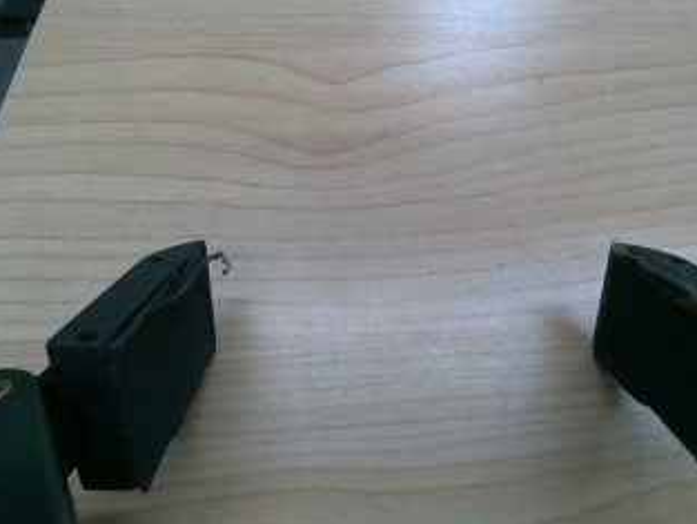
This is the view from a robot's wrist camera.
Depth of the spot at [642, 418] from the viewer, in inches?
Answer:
Close to 3.7 inches.
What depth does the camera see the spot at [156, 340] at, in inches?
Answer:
Maybe 2.7 inches.
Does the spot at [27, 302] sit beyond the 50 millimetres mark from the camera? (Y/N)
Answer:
Y.
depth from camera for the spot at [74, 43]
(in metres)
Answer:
Estimated at 0.145 metres.
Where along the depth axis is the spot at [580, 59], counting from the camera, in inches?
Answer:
5.5 inches from the camera.
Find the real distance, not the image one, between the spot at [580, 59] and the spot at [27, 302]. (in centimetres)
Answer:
~15.8 centimetres
